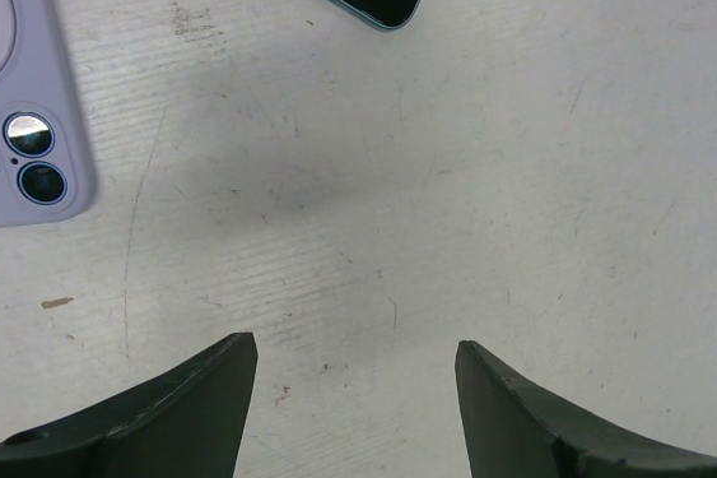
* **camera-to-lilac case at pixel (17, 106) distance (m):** 0.179
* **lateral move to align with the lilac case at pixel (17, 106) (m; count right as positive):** -0.124
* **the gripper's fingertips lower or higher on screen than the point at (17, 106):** lower
